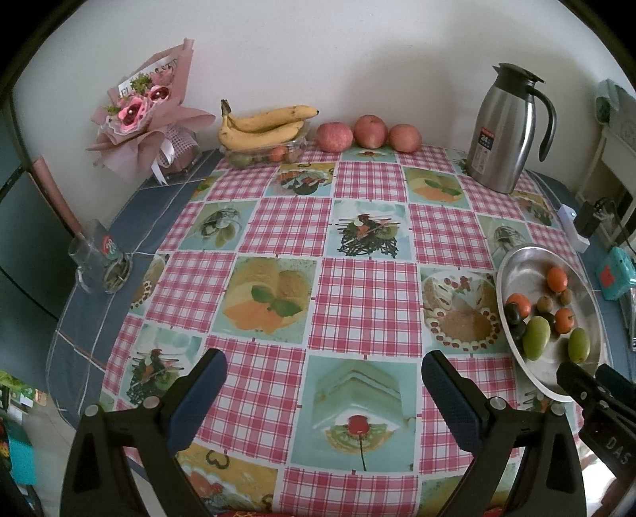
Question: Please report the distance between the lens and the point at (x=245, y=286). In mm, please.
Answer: The depth is 300 mm.

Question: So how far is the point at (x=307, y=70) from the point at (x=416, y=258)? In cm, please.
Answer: approx 45.7 cm

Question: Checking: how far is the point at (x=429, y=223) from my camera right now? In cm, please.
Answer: Looks like 33.8 cm.

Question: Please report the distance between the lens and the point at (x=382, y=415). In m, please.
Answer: Looks like 0.202 m.

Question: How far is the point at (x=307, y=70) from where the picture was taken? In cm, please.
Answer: 38.1 cm or so.

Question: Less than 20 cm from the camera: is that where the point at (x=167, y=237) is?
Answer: Nope.

